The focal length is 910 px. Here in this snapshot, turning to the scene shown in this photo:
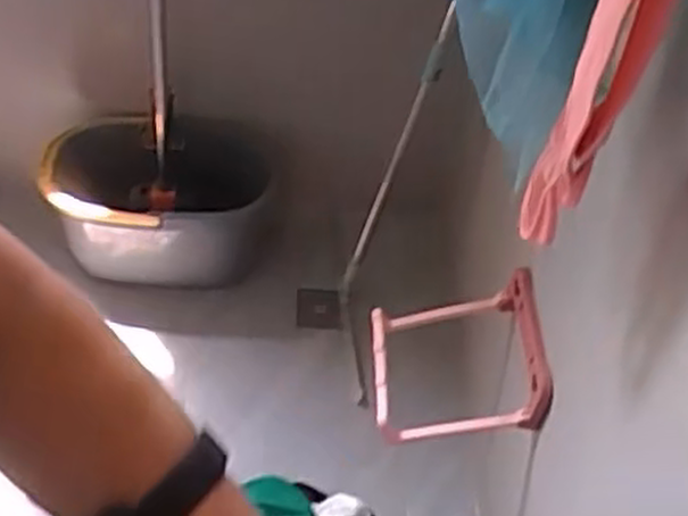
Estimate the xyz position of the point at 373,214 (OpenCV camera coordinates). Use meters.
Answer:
(0.055, -0.082, 1.698)

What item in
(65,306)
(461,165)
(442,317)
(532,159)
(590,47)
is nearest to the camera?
(65,306)

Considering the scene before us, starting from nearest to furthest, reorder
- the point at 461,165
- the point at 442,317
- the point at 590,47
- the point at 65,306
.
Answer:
the point at 65,306
the point at 590,47
the point at 442,317
the point at 461,165

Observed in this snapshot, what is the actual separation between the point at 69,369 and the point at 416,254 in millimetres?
1333

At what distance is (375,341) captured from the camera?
1337 millimetres

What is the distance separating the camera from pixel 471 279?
166.2cm

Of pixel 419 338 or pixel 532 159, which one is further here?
pixel 419 338

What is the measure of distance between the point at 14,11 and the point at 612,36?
46.13 inches

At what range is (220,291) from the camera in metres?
1.731

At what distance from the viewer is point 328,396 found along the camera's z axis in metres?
1.637

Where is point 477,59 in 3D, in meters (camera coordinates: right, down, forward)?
(0.128, -0.191, 0.874)

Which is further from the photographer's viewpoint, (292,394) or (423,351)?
(292,394)

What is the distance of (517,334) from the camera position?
1332 mm

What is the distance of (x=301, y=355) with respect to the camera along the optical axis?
66.48 inches

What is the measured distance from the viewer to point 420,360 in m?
1.416

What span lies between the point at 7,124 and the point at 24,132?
1.38 inches

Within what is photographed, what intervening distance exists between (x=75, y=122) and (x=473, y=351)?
84.3cm

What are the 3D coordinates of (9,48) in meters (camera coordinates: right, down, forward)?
(-0.606, -0.381, 1.603)

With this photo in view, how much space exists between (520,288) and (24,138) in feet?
3.110

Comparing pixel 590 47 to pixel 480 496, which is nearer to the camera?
pixel 590 47

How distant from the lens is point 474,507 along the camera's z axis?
5.235 feet

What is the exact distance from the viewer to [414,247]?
1.700 meters

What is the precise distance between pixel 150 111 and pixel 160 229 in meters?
0.216
